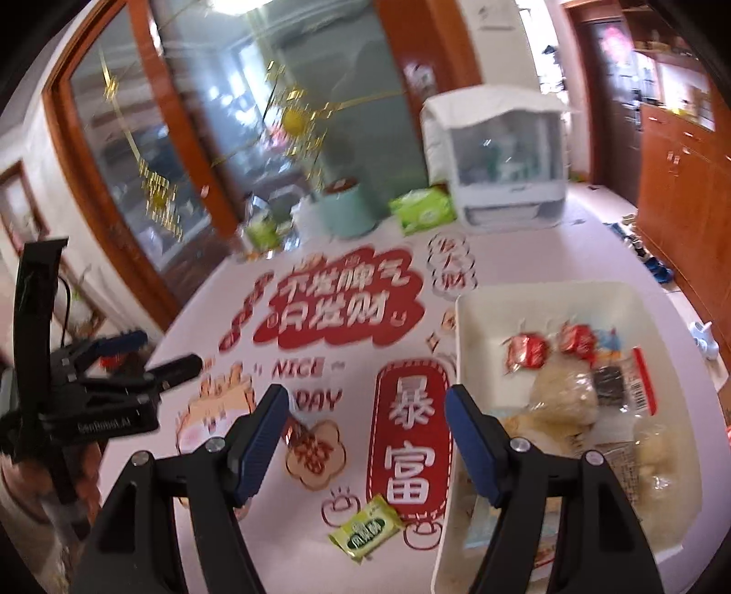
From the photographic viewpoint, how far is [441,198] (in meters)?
0.56

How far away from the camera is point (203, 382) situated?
1.431ft

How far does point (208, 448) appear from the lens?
0.07 meters

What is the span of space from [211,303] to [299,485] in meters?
0.55

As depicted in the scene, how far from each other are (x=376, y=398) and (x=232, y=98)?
802 mm

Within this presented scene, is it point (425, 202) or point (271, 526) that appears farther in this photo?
point (425, 202)

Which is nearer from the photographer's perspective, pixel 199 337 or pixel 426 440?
pixel 426 440

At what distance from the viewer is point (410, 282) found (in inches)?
18.61

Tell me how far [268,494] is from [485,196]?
57.0 centimetres

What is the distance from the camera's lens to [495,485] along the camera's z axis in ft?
0.20

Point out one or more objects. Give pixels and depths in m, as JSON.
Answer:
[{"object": "small green packet", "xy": [366, 533], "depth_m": 0.199}]

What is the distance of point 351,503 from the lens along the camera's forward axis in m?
0.24

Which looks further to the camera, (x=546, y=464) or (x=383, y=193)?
(x=383, y=193)

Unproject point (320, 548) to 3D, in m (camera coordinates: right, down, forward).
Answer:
(-0.047, 0.237, 0.207)

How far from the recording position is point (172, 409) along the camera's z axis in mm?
408

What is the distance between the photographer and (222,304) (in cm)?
62.2

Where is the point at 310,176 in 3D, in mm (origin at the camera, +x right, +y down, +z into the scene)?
(-147, -365, 664)

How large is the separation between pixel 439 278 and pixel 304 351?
9.87 inches
